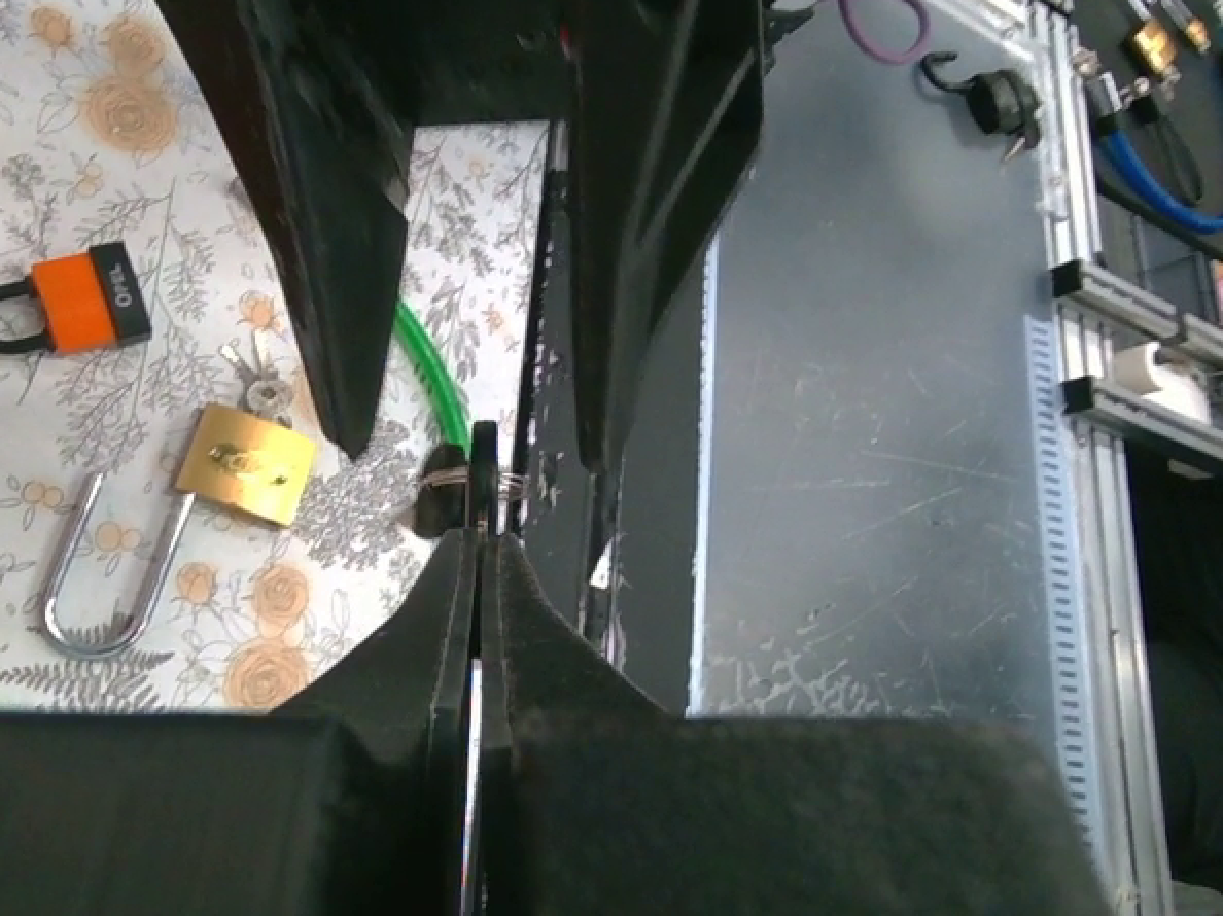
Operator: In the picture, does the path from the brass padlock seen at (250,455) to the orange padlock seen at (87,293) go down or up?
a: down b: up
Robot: b
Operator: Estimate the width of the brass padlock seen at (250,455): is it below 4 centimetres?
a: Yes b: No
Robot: b
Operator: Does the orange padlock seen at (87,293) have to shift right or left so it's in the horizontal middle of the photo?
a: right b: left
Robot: a
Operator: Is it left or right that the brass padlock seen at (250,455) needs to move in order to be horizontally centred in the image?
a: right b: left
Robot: a
